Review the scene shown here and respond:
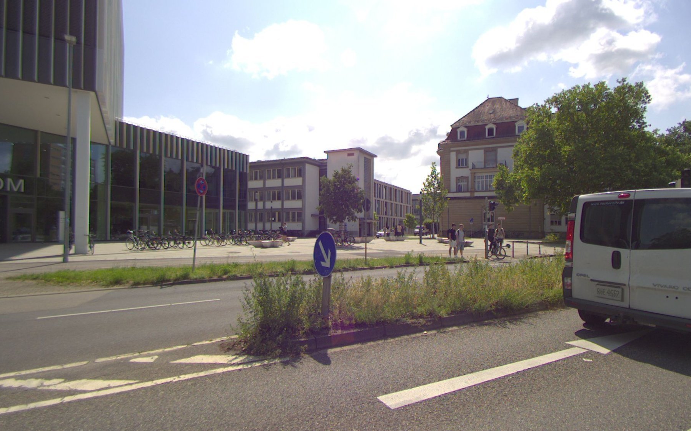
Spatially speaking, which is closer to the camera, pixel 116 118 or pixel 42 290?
pixel 42 290

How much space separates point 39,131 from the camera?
2939cm

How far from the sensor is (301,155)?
55.6m

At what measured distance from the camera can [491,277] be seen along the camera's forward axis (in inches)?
274

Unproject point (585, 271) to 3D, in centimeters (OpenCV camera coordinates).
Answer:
(314, 71, 486)

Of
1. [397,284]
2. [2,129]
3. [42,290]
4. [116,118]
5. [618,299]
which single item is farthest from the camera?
[116,118]

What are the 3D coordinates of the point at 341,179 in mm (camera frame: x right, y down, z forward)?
(-322, -2595, 28771)

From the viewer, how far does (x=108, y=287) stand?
386 inches

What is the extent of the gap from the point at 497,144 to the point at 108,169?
169 ft

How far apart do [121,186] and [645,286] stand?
123 ft

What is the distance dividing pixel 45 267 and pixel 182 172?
2727cm

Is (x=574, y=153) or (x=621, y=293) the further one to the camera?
(x=574, y=153)

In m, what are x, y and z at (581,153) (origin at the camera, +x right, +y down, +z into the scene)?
(22.49, -5.75, 35.61)

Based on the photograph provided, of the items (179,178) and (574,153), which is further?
(179,178)

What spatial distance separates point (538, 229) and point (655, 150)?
59.6ft

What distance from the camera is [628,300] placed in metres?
4.43

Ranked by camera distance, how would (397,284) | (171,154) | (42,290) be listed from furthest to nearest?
(171,154), (42,290), (397,284)

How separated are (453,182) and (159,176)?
4346 cm

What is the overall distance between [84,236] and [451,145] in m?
53.8

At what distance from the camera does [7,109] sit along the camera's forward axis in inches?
944

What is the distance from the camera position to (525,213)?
53.8 meters

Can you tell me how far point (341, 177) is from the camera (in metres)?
28.9

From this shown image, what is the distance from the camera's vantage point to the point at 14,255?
16.8 m
